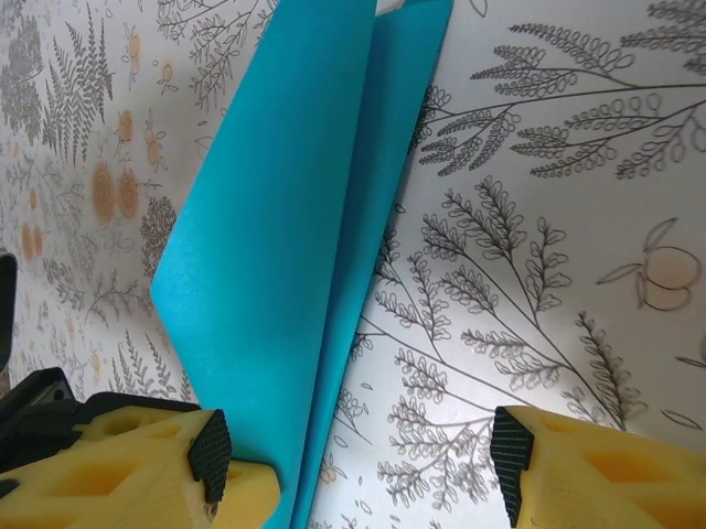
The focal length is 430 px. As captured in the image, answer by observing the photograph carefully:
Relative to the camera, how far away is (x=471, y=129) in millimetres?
113

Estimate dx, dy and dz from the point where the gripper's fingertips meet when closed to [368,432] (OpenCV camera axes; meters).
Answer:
(0.003, 0.022, 0.053)

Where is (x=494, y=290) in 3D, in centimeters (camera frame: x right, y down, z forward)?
(3.6, 0.7, 11.3)

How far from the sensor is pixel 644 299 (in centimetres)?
9.1

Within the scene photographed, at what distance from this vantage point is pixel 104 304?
0.987 feet

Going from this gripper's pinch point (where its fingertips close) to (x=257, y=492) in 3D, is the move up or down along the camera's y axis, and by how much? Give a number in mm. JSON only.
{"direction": "down", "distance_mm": 37}

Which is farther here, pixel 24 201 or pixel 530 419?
pixel 24 201

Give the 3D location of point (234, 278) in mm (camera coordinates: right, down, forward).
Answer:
(-32, 4, 112)

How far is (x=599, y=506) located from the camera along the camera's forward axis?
0.184 ft

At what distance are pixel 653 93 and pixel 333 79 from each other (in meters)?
0.07

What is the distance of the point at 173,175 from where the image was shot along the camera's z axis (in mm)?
219

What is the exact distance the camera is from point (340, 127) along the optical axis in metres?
0.11

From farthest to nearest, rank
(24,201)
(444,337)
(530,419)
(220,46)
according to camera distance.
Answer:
(24,201) → (220,46) → (444,337) → (530,419)

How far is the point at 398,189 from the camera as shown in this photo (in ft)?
0.43

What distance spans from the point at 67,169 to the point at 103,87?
0.301 feet

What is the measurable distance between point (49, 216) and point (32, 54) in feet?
0.45

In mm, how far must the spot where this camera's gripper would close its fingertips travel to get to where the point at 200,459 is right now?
33

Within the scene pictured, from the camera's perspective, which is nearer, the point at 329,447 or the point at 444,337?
the point at 444,337

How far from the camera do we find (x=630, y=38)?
0.290 ft

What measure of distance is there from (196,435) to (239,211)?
0.05 meters

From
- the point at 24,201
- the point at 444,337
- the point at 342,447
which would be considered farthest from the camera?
the point at 24,201

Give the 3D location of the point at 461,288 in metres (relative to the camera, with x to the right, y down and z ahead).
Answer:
(0.029, 0.007, 0.119)

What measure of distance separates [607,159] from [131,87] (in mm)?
248

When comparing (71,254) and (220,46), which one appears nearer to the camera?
(220,46)

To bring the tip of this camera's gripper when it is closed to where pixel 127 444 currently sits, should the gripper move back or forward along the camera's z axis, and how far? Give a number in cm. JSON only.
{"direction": "back", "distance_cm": 2.0}

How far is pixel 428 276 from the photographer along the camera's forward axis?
0.412ft

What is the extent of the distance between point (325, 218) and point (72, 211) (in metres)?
0.30
